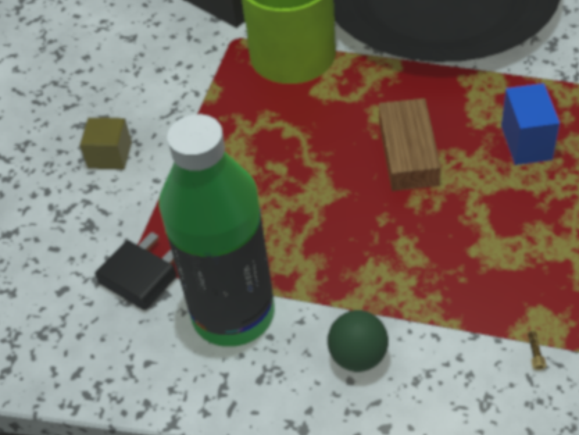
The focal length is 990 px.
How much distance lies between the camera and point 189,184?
1.819 feet

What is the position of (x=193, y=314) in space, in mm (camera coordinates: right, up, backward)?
(-63, -64, -650)

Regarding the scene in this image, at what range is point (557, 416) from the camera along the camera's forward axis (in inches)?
24.15

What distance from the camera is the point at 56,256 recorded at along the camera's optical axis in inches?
28.46

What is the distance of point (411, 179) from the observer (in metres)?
0.728

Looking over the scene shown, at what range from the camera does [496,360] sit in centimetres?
64.1

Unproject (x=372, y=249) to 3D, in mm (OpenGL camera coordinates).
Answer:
(60, -23, -705)

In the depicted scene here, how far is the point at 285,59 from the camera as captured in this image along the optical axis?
0.796 metres

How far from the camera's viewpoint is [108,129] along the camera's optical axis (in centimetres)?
75.8

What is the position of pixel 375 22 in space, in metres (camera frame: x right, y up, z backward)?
(0.074, 0.167, -0.846)

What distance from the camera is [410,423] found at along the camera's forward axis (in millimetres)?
618

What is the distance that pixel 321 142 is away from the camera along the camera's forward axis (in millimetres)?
773
